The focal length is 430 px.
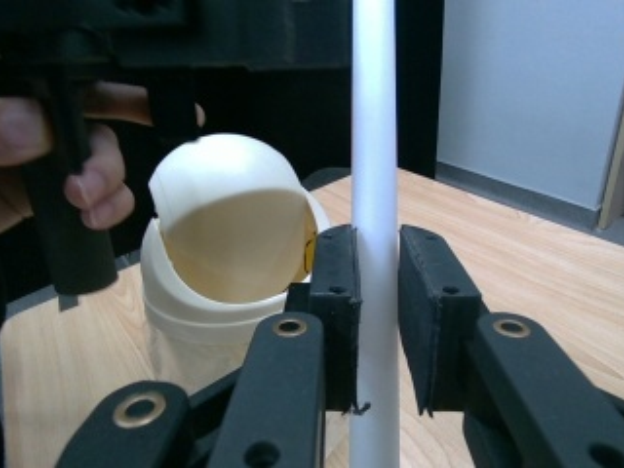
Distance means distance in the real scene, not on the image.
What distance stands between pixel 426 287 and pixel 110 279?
168 millimetres

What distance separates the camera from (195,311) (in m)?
0.242

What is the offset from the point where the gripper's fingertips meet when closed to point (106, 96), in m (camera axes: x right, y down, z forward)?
(-0.102, -0.064, 0.070)

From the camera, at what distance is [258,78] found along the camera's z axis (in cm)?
156.7

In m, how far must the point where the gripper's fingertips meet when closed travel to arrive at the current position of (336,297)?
0.044

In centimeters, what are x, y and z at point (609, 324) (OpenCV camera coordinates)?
(27.1, 8.3, 36.6)

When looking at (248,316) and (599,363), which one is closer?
(248,316)

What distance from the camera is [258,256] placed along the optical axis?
273 millimetres

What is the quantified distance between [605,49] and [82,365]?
5.095 feet

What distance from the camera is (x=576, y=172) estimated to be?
1.469 meters

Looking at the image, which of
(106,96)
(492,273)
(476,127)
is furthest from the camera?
(476,127)

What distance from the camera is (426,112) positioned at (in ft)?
5.628

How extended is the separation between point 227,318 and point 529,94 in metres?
1.600

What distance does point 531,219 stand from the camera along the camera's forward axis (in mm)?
533

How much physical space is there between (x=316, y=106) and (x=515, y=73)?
2.515 ft

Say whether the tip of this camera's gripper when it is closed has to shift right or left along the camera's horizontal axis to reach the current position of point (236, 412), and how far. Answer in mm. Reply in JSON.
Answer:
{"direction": "left", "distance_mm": 26}

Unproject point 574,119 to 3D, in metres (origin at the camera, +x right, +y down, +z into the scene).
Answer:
(0.906, -0.394, 1.396)

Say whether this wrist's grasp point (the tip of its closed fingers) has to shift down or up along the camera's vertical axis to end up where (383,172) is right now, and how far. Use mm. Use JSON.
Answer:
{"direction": "up", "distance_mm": 20}

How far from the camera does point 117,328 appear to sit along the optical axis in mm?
475

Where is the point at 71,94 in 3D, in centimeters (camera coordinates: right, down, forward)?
(-8.3, -4.8, 15.1)

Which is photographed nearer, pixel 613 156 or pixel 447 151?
pixel 613 156

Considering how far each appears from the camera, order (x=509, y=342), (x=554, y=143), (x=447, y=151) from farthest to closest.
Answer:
(x=447, y=151) > (x=554, y=143) > (x=509, y=342)

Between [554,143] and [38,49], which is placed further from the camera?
[554,143]

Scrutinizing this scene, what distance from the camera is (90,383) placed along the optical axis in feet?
1.351

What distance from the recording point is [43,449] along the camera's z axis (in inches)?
14.11

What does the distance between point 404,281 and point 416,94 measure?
1.712m
